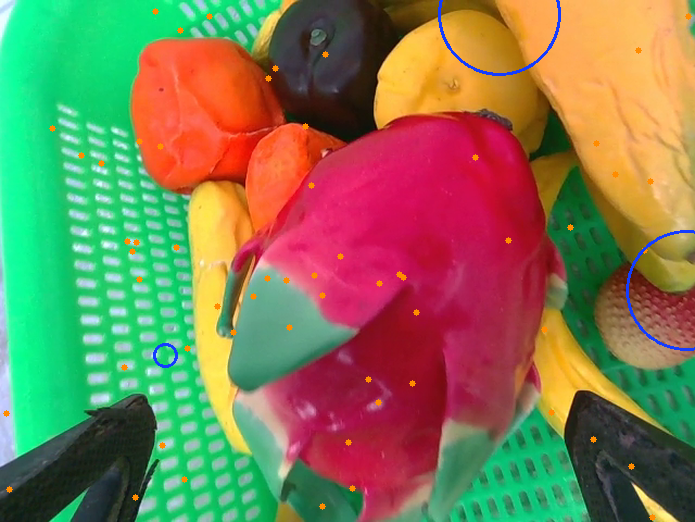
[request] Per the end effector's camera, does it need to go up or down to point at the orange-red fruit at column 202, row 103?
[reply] up
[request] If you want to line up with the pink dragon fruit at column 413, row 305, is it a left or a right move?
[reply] right
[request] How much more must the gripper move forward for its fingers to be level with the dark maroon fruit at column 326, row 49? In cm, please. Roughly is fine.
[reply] 13
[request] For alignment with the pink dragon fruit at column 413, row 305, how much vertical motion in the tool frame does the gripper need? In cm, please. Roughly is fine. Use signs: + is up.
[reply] 2
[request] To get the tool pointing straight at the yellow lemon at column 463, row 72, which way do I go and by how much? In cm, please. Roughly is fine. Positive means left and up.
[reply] -3, 7
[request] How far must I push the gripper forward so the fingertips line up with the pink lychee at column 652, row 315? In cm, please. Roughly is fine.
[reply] 5
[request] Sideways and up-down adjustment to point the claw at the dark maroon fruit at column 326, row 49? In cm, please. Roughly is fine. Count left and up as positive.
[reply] 1, 8
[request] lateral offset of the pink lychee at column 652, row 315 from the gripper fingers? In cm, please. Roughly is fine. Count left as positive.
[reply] -10
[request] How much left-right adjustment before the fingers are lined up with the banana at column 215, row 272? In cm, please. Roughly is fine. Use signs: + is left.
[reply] 6
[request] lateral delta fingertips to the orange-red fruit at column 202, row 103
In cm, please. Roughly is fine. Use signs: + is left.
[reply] 7
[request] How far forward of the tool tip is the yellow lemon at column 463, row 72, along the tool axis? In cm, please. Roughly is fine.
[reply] 9
